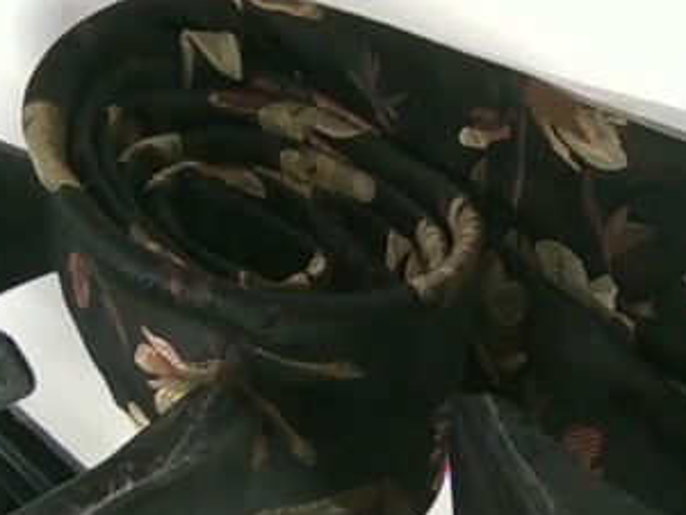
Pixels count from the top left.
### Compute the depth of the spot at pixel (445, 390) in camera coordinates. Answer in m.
About 0.157 m.

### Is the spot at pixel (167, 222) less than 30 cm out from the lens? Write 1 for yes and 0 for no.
1

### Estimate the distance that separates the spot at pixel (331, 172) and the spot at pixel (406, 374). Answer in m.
Roughly 0.057 m in a straight line.

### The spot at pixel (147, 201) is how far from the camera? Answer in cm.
It's 18.7 cm away.

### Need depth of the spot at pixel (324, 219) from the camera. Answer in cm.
About 19.0 cm.

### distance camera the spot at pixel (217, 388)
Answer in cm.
About 13.8 cm from the camera.

